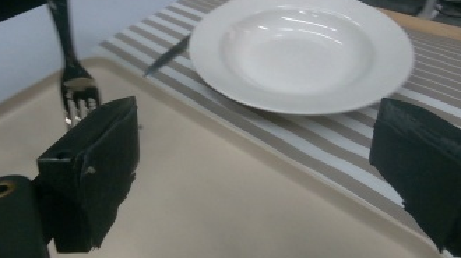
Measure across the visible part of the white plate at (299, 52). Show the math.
Physical size ~ 20.5 cm
Opposite edges: (190, 52), (412, 52)
Apparent size = 412 - 190 = 222 px
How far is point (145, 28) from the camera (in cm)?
40.6
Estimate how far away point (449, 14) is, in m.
1.542
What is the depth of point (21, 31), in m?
0.427
